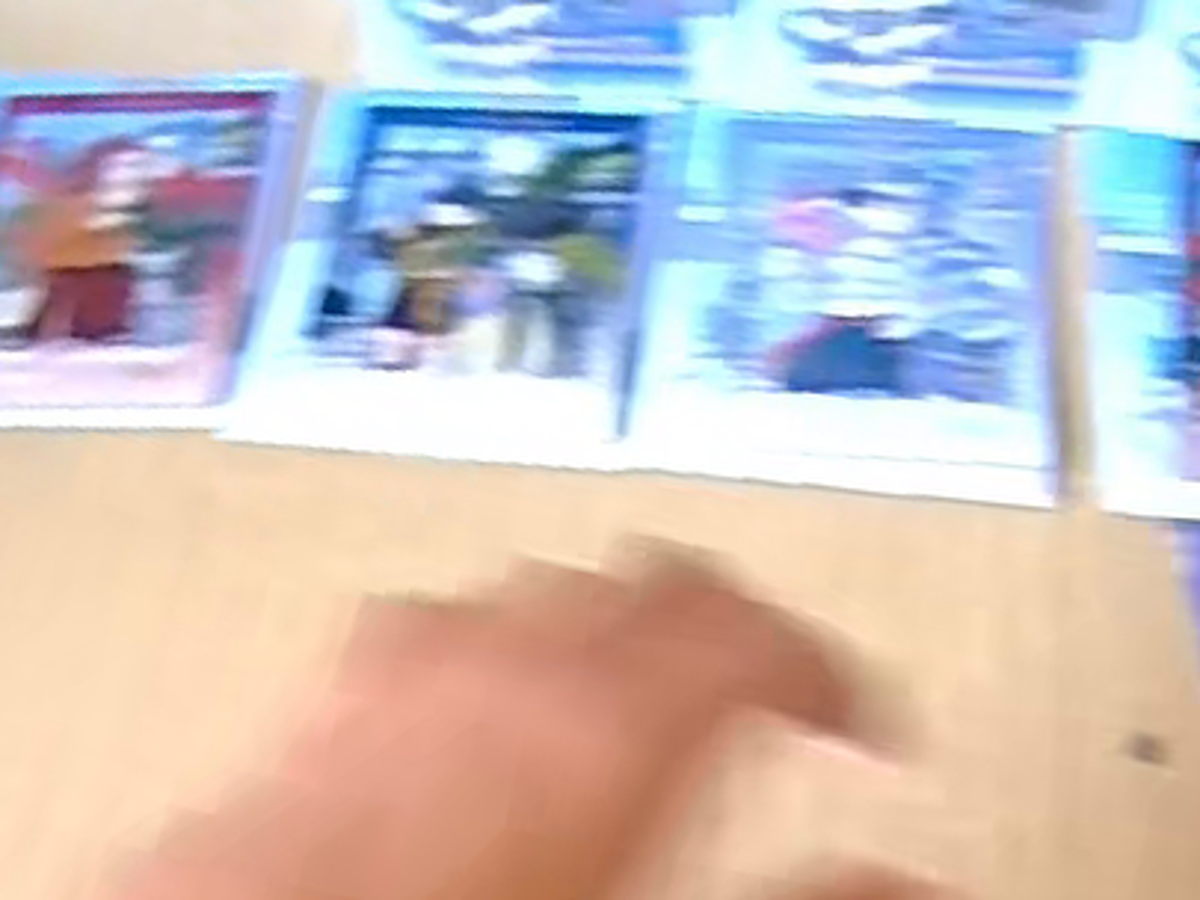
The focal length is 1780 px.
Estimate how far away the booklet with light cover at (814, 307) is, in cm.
50.6
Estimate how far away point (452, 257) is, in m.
0.52
